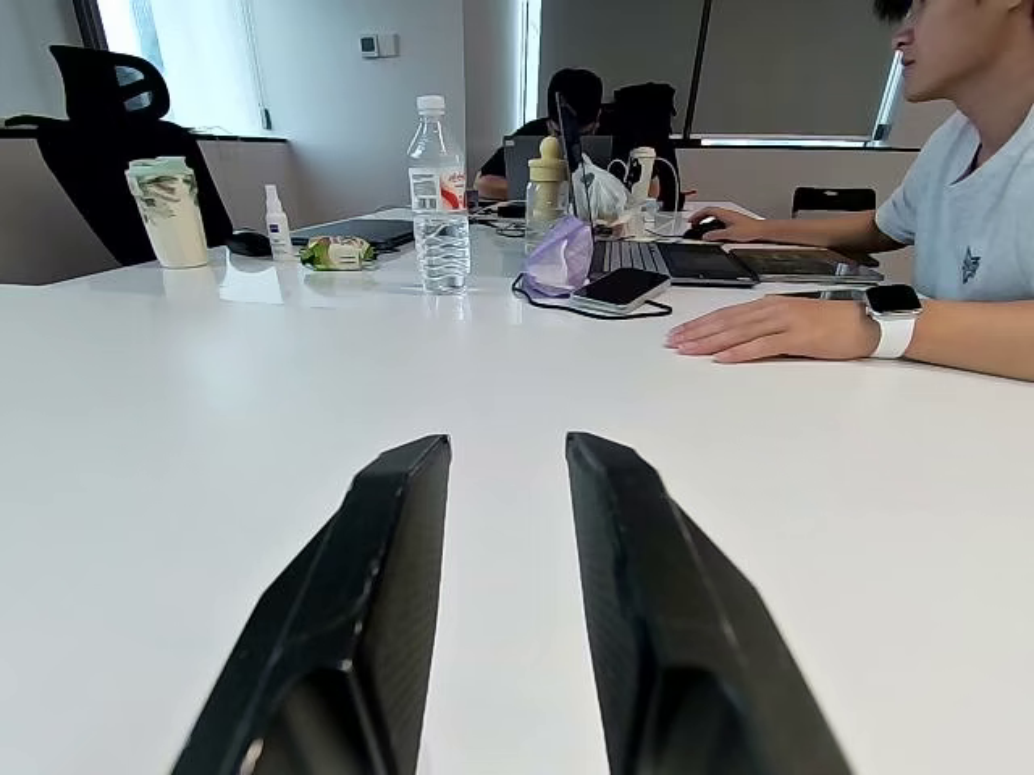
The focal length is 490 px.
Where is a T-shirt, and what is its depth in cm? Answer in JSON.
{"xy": [966, 225], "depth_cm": 57.6}
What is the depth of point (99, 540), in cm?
22.8
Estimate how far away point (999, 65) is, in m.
0.517
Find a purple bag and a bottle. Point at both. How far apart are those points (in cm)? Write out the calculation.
Purple bag: at (558, 265), depth ≈ 59.5 cm
Bottle: at (437, 162), depth ≈ 54.8 cm
Offset across the image ≈ 17.2 cm
Depth offset = 59.5 − 54.8 = 4.7 cm
Straight-line distance = √(offset across the image² + depth offset²) = √(17.2² + 4.7²) = 17.8 cm
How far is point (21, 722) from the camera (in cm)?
15.4
